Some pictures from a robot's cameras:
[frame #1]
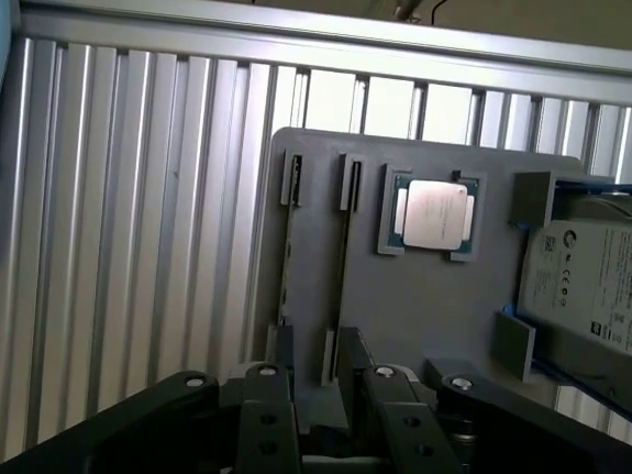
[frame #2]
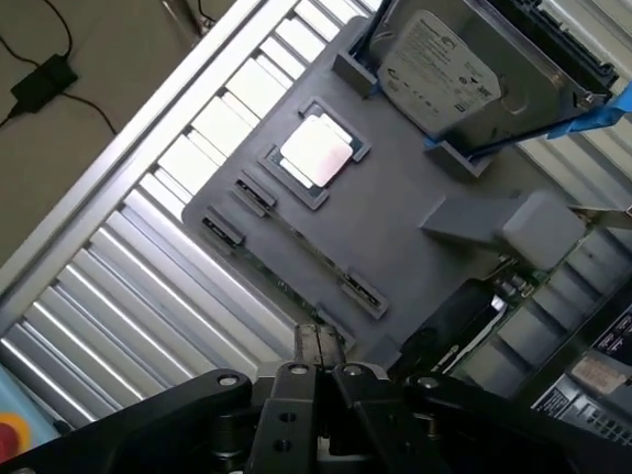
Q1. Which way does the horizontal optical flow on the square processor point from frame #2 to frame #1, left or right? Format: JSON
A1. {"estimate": "right"}

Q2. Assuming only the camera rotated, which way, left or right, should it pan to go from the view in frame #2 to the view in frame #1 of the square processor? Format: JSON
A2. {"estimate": "left"}

